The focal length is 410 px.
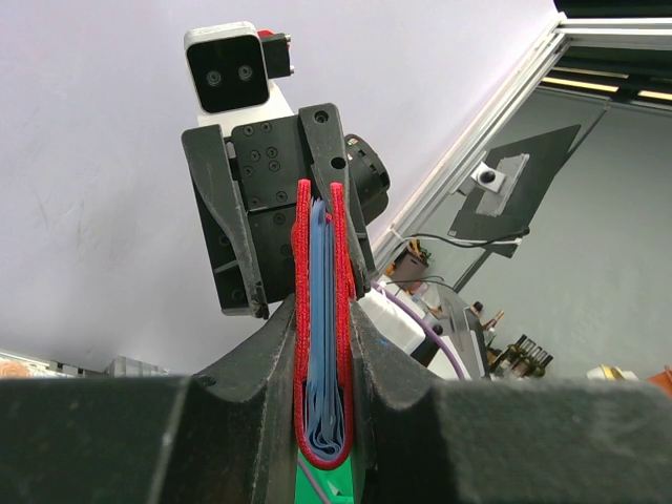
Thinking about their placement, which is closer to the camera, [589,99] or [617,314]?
[617,314]

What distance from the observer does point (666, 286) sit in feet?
7.092

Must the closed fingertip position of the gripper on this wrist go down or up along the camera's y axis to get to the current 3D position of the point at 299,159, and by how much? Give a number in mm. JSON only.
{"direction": "up", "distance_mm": 72}

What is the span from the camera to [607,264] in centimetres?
236.3

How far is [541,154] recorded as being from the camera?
68.5cm

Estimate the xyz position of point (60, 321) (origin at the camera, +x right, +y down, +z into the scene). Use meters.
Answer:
(-0.397, 0.098, 0.603)

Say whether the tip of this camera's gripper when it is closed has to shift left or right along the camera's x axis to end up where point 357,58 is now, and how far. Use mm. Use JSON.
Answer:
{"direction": "right", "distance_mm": 45}

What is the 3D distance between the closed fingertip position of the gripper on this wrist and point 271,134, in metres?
0.122

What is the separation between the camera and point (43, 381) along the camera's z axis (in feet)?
0.110

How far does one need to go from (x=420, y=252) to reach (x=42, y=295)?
2.726 m

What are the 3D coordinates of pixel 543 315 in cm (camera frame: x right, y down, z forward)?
(129.3, 36.1, 245.6)

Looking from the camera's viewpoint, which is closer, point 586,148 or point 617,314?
point 617,314

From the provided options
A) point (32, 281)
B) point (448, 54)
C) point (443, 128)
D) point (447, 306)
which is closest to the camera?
point (32, 281)

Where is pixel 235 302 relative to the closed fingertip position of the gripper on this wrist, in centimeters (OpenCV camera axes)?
(-4.7, 0.7, 6.6)

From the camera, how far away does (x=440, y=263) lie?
9.950ft

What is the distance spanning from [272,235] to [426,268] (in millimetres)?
2953

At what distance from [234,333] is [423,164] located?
46.9 centimetres

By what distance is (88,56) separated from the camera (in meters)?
0.455

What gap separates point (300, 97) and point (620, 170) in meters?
2.687

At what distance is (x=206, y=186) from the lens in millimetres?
202

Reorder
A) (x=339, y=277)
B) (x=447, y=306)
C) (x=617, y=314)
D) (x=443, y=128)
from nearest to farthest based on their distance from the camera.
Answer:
(x=339, y=277)
(x=443, y=128)
(x=447, y=306)
(x=617, y=314)

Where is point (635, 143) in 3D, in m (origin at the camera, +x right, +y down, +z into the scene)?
(1.909, -0.696, 2.522)

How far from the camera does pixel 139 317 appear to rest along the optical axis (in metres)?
0.659

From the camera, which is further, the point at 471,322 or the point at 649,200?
the point at 649,200

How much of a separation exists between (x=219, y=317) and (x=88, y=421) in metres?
0.725

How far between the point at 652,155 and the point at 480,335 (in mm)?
2545

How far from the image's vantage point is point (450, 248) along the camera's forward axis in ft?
9.924
